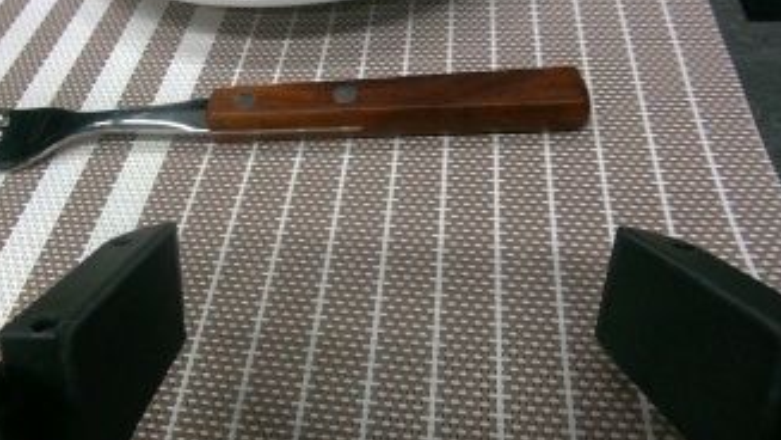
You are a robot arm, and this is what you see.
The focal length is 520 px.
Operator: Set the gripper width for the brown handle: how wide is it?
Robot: 0.014m
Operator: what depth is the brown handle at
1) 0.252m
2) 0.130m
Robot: 2
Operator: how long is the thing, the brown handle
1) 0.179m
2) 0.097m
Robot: 2
